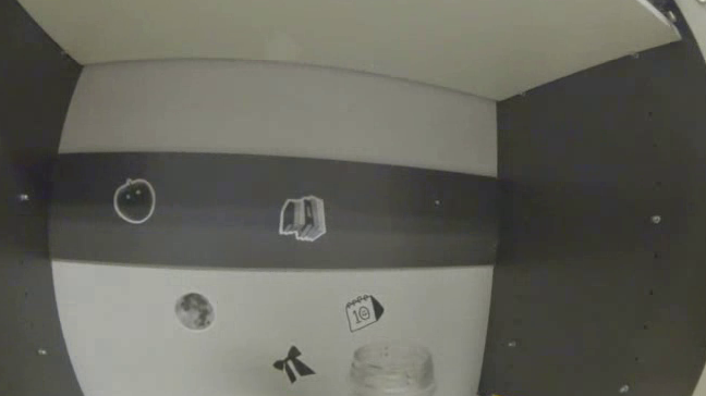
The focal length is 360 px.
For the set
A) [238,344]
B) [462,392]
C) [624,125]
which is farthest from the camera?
[462,392]

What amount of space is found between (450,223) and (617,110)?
222 mm

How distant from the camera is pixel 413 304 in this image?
13.81 inches

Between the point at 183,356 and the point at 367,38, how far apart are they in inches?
15.30

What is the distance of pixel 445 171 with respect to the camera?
0.373 m

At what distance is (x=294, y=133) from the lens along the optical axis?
0.338 metres

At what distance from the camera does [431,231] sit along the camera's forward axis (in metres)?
0.363

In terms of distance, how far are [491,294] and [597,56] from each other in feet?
1.061

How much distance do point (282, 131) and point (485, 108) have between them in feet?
0.811

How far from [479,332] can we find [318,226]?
242mm

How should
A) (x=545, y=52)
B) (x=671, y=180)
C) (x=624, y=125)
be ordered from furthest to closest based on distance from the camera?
(x=545, y=52) → (x=624, y=125) → (x=671, y=180)

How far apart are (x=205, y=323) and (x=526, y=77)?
1.443ft

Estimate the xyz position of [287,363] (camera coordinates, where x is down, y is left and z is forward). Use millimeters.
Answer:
(189, 72, 313)

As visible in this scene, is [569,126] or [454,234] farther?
[454,234]

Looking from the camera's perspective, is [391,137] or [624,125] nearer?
[624,125]

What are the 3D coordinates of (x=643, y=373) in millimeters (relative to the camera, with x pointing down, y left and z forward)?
(150, -223, 165)

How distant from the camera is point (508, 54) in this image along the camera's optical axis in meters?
0.283

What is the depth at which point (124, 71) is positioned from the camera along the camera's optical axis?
29.9 cm

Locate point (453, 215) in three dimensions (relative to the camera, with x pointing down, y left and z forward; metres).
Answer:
(0.022, -0.111, 0.371)

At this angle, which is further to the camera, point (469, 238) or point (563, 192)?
point (469, 238)

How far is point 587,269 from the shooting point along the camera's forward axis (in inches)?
9.95

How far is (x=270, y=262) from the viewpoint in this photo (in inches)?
12.63

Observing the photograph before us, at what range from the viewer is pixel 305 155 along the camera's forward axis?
339 millimetres
